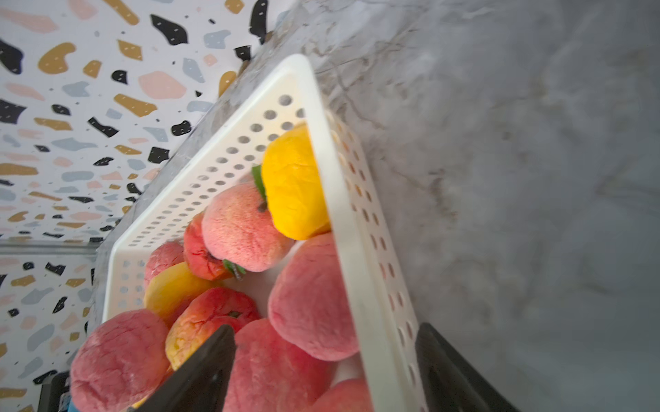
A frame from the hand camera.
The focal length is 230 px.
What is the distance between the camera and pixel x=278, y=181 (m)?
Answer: 0.139 m
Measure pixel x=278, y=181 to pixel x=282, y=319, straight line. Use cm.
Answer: 7.1 cm
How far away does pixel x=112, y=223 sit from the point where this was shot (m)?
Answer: 0.683 m
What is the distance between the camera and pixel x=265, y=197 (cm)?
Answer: 16.2 cm
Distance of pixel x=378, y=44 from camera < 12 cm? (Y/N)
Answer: N
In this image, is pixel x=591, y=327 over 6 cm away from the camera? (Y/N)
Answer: Y
